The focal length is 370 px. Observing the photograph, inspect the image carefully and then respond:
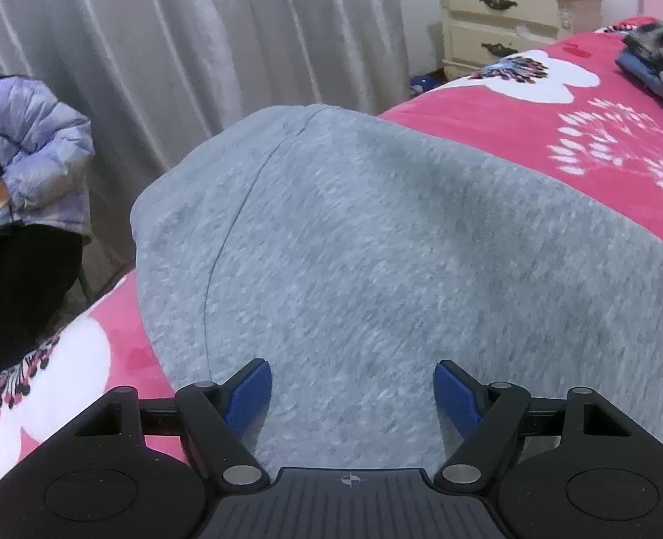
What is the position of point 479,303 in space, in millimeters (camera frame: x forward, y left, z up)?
(145, -61, -14)

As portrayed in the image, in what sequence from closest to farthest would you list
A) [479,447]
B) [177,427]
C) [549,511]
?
[549,511] < [479,447] < [177,427]

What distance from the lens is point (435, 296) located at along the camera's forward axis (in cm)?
15.4

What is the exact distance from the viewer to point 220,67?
82.6 cm

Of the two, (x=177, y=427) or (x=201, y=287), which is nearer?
(x=177, y=427)

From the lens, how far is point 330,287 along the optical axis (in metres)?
0.171

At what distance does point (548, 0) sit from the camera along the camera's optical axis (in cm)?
70.7

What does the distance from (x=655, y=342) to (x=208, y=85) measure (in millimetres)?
997

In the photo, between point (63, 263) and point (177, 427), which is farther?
point (63, 263)

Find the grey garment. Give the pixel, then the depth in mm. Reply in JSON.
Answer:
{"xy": [376, 252], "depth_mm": 173}

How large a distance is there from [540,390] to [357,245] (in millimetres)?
105

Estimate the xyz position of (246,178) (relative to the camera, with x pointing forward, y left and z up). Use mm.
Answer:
(215, 51, 55)

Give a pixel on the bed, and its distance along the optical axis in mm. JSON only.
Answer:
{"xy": [624, 193], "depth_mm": 182}

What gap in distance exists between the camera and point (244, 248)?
190mm

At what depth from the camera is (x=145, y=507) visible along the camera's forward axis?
4.6 centimetres

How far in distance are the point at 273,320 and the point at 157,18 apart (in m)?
0.888

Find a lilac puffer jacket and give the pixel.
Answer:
(29, 138)

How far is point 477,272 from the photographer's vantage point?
0.151 m

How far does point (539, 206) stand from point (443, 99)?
0.672 ft

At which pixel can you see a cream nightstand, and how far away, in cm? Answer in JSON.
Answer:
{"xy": [510, 20], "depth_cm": 85.9}

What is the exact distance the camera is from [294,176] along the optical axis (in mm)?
207
